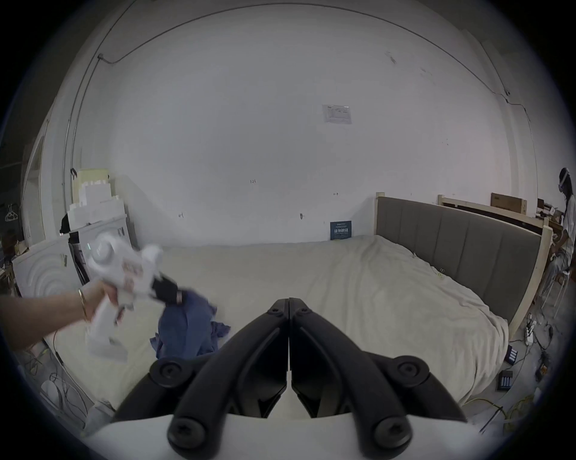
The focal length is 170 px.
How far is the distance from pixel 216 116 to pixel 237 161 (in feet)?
1.43

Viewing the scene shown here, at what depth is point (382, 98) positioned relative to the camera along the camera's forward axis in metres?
1.04

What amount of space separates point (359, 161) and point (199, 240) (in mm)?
1431

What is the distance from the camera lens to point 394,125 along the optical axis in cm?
110.6

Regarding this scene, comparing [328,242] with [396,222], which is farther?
[328,242]

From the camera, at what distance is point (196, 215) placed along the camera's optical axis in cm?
124.7

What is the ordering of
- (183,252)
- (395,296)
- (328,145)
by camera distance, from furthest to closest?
(328,145), (183,252), (395,296)

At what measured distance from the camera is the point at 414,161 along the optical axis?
46.45 inches

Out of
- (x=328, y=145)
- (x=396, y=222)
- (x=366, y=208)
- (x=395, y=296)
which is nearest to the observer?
(x=395, y=296)

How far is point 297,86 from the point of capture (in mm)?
1029

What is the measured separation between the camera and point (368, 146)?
1.16m

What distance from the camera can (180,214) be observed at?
1.24m

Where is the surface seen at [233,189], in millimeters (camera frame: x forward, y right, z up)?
(1215, -403, 301)

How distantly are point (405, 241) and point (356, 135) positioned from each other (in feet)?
2.86

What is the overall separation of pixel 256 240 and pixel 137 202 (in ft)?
4.07

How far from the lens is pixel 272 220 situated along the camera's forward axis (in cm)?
127.6

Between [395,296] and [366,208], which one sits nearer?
[395,296]

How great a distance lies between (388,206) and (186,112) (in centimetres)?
173.5

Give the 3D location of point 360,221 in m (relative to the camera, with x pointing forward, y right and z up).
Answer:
(1.300, 0.580, 0.068)

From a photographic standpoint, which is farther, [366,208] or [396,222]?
[366,208]

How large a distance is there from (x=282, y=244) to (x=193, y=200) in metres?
0.79

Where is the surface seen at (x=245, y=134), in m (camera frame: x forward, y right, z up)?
(1.122, -0.313, 0.709)

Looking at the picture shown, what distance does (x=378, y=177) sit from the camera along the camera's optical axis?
121.7 centimetres
